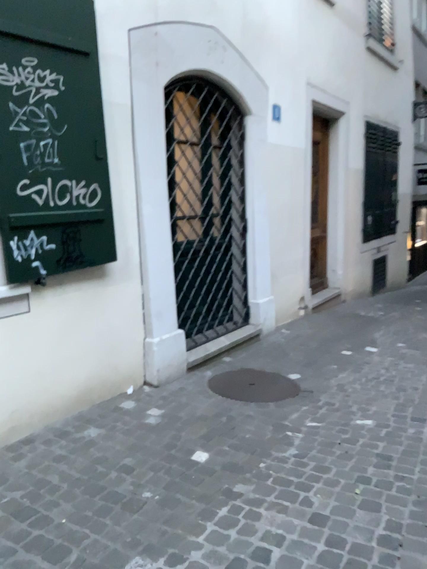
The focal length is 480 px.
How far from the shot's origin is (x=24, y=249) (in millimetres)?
2648

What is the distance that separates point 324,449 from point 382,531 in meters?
0.72

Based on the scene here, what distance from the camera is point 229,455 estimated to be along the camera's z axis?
2609 millimetres

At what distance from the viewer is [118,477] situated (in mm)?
2375

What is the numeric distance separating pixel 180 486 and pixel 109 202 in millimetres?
1833

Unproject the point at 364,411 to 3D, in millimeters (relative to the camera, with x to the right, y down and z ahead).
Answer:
(1023, 894, 3207)

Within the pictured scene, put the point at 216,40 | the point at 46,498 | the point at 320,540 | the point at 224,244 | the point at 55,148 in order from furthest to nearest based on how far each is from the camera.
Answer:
the point at 224,244
the point at 216,40
the point at 55,148
the point at 46,498
the point at 320,540

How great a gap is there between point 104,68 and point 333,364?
3.00 metres

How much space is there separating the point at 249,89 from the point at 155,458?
357cm

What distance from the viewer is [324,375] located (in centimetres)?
394

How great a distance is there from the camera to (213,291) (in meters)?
4.61

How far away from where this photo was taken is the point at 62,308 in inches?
118

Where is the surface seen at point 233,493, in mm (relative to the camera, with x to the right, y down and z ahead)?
(99, 1016, 2250)

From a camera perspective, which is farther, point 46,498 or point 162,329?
point 162,329

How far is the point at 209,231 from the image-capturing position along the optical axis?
4.62m

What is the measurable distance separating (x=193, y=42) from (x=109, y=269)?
201 centimetres

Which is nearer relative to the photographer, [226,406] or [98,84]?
[98,84]

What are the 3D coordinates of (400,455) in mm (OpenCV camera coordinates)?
(1022, 966, 2596)

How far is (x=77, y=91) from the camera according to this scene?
9.45ft

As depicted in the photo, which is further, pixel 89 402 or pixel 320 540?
pixel 89 402

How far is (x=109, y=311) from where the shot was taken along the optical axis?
3330 millimetres

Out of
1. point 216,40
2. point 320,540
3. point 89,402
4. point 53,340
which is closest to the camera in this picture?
point 320,540

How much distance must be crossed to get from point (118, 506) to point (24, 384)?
103 centimetres
